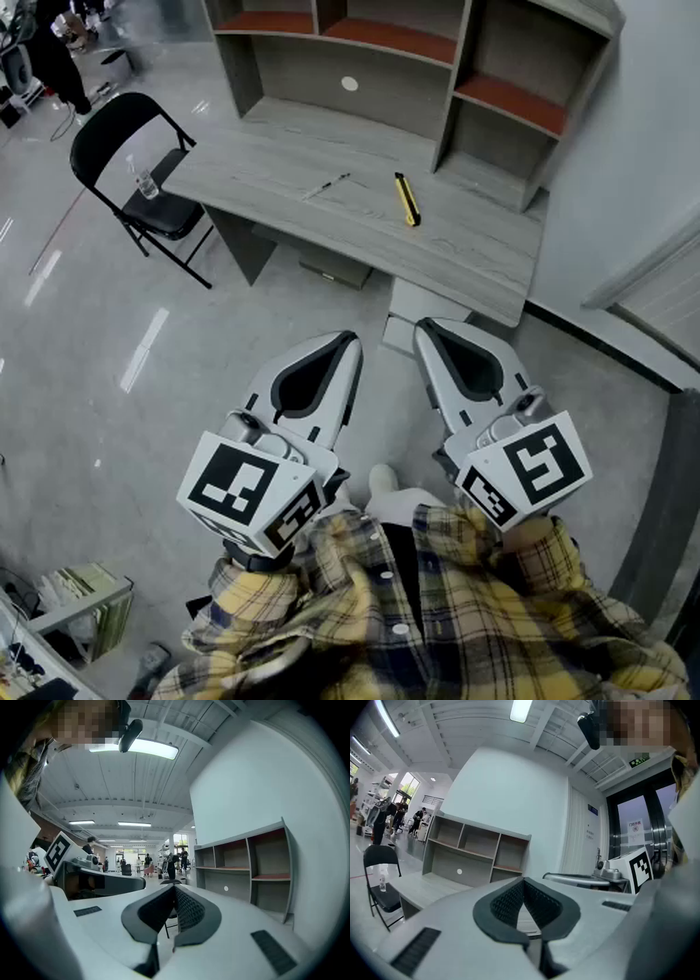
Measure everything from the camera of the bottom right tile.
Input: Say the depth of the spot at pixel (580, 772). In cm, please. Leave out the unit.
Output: 124.9
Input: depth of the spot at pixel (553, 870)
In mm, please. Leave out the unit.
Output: 946
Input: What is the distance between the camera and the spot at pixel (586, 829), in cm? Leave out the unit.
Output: 118.8
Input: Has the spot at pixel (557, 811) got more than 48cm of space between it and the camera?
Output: Yep
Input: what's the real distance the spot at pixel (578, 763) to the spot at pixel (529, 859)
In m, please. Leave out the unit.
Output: 1.747
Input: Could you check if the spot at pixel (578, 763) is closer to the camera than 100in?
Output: Yep
